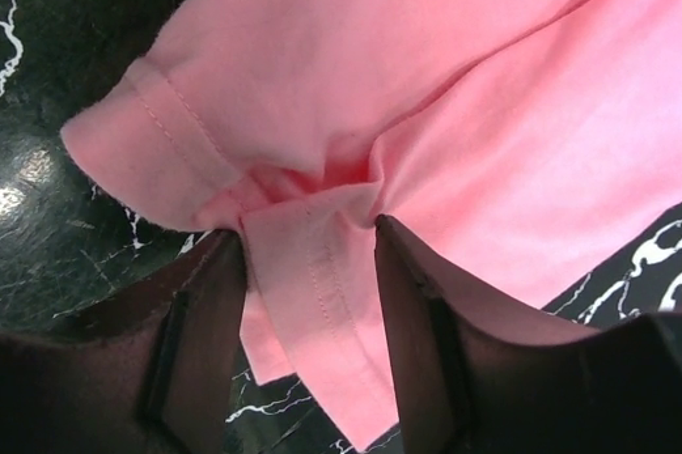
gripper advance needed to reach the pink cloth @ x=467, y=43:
4.2 cm.
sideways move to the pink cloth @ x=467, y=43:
4.8 cm to the right.
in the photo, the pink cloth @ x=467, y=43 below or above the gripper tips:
Above.
